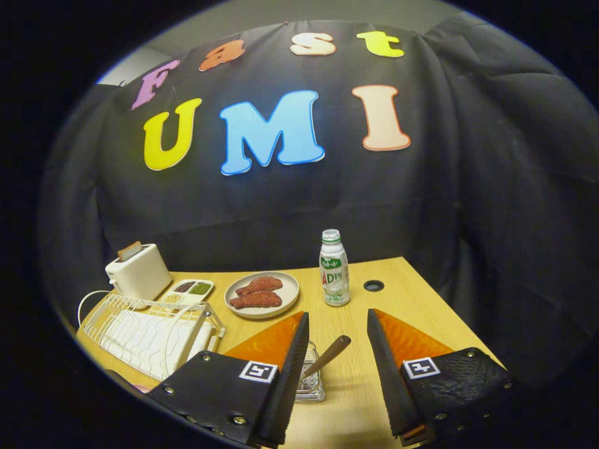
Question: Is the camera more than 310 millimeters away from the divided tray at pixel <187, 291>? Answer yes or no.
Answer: yes

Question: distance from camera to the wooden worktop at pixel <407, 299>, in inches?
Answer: 16.4 inches

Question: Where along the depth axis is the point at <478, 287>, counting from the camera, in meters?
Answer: 0.488 meters

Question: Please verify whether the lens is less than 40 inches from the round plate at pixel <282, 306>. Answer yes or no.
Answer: yes

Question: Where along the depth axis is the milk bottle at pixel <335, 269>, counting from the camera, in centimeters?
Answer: 40.9 centimeters

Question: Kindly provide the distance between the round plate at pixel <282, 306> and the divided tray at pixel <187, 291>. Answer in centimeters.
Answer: 34.7 centimeters

